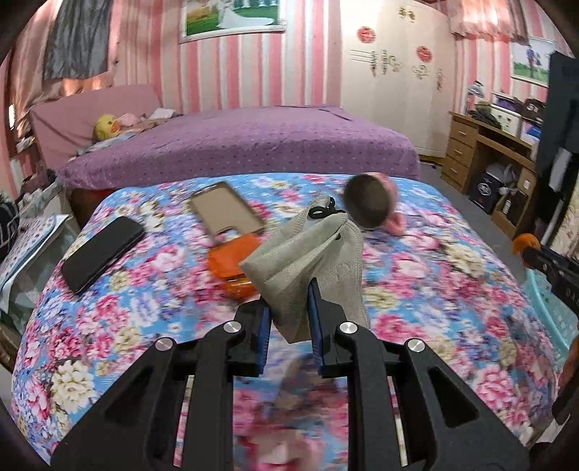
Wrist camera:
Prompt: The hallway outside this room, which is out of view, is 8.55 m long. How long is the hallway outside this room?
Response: The hallway is 8.55 m long.

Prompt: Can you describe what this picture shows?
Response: A black gripper is holding a crumpled light grey cloth above a table with a bright floral cover, in a bedroom with a purple-covered bed and pink striped walls.

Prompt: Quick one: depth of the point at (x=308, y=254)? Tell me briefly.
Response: It's 12.0 centimeters away.

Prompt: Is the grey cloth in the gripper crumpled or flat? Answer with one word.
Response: Crumpled

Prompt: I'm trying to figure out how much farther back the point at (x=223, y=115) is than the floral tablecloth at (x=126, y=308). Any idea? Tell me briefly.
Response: The point at (x=223, y=115) is 147.2 centimeters farther back.

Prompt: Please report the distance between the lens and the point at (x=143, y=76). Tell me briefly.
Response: Maybe 187.6 centimeters.

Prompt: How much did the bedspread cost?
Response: I can't tell its price from the photo.

